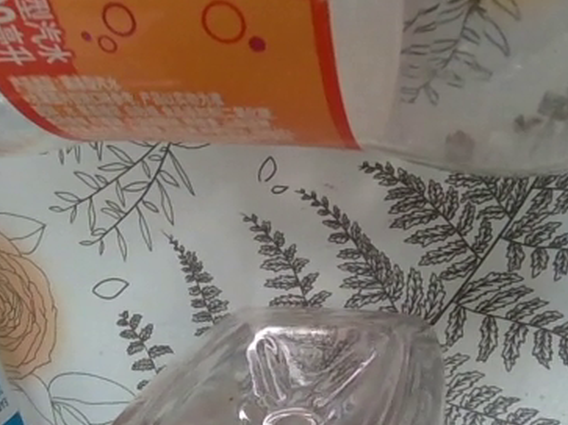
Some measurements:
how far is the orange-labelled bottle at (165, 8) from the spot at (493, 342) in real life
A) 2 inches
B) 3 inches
B) 3 inches
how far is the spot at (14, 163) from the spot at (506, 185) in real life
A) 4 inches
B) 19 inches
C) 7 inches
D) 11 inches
A) 4 inches
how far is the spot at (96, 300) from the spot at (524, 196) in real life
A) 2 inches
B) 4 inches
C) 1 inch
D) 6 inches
B) 4 inches
